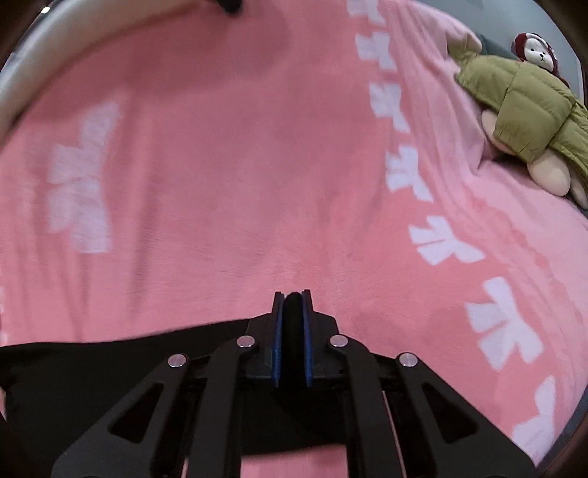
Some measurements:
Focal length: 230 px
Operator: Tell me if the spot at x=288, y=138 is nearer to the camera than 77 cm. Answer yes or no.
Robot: yes
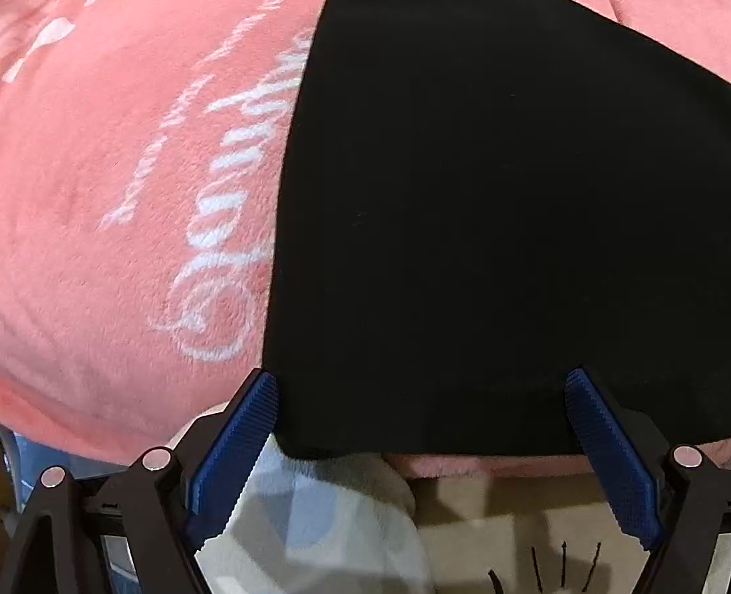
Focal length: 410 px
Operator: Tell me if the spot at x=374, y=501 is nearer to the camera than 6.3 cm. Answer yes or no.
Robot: no
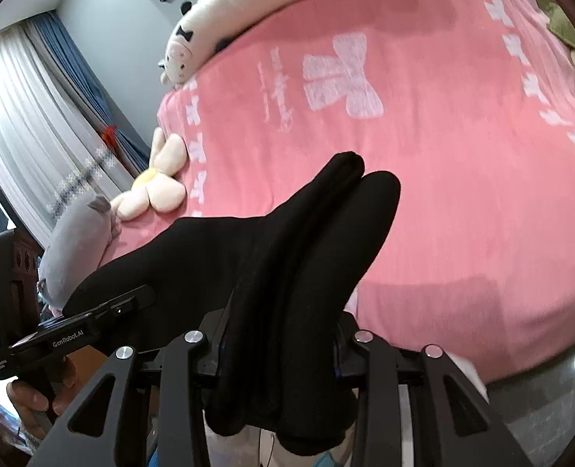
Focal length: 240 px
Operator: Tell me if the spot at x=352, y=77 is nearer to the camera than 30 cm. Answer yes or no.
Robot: no
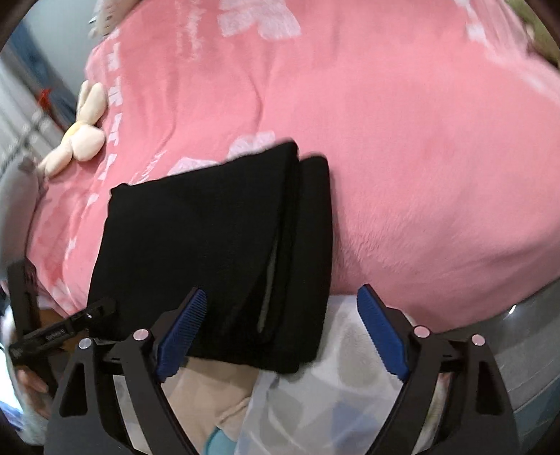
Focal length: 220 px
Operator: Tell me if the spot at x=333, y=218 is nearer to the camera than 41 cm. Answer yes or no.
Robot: yes
